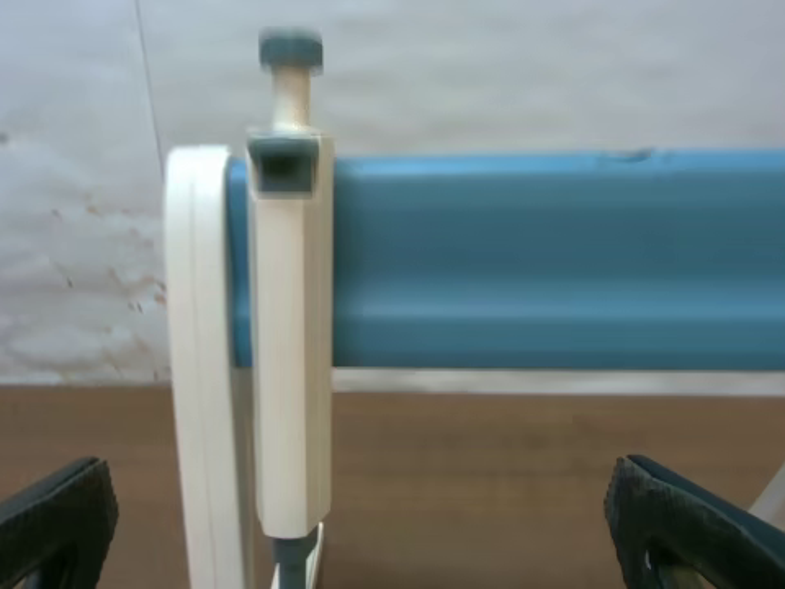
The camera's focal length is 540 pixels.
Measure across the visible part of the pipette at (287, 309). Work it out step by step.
Real size ~ 2.5 cm
Edge pixels: (252, 309), (332, 309)
Size in the image = 332 - 252 = 80 px
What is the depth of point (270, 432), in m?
0.156
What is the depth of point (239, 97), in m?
0.441
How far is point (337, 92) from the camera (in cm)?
43.5
